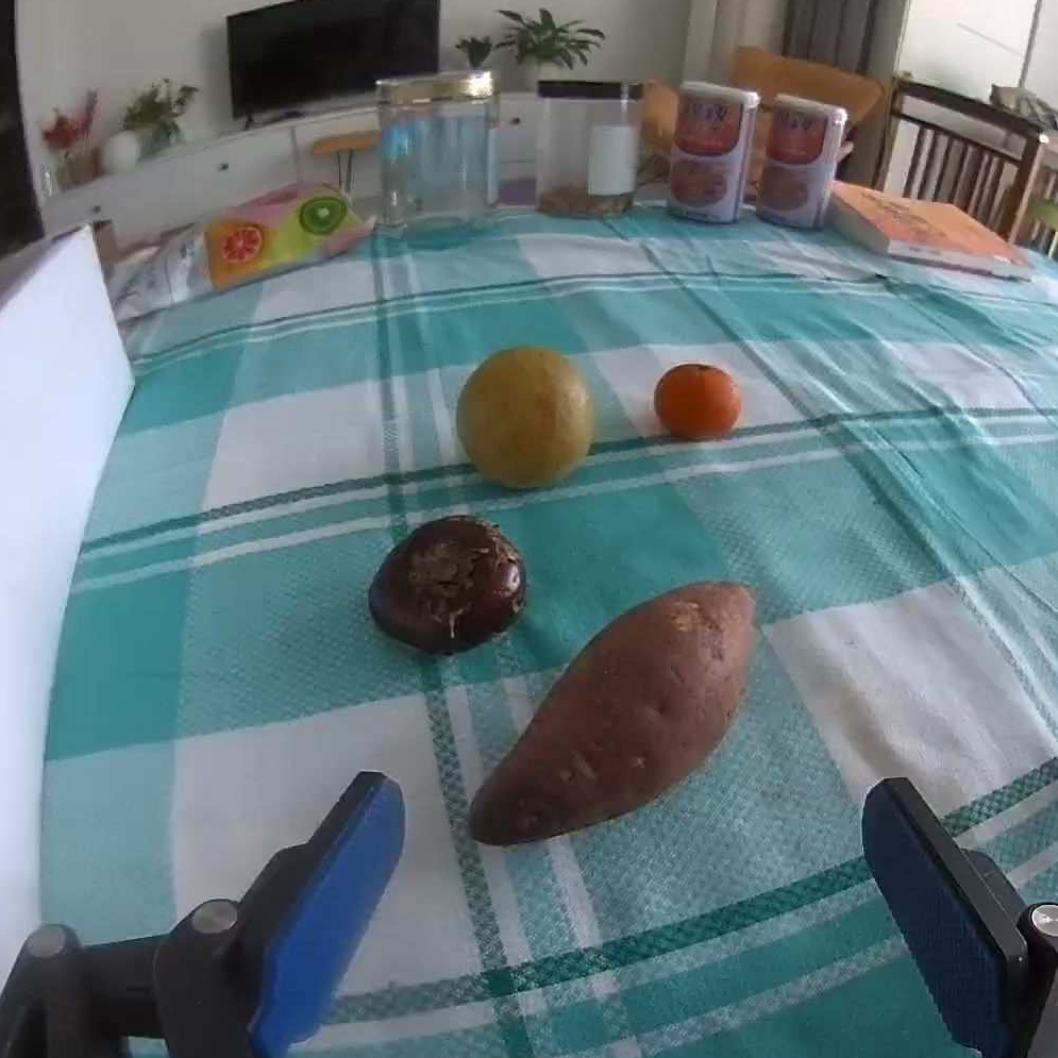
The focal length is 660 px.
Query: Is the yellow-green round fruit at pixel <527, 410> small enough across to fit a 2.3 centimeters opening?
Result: No.
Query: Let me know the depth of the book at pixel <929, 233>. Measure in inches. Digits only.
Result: 19.2
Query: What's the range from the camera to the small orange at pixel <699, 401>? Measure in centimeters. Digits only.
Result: 24.7
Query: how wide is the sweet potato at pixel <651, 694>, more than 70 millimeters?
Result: No.
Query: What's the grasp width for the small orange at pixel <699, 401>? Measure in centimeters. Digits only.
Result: 3.4
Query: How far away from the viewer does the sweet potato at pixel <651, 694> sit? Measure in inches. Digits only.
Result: 5.5
